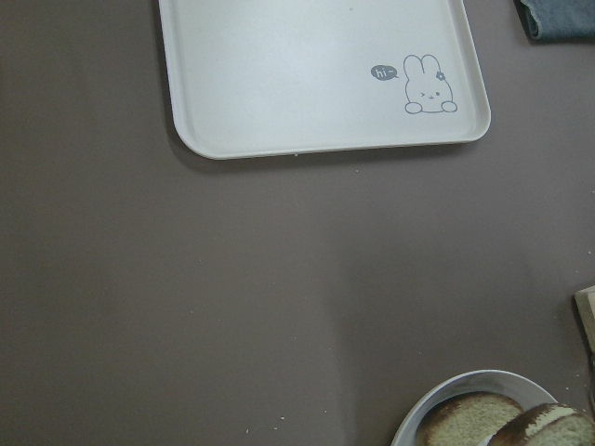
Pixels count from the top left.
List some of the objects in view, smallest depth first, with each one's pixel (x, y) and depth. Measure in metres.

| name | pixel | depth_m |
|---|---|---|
| bread slice | [552, 424] | 0.287 |
| bread slice | [469, 419] | 0.347 |
| white bowl | [528, 394] | 0.372 |
| white tray | [247, 78] | 0.375 |
| blue cloth | [545, 19] | 0.481 |

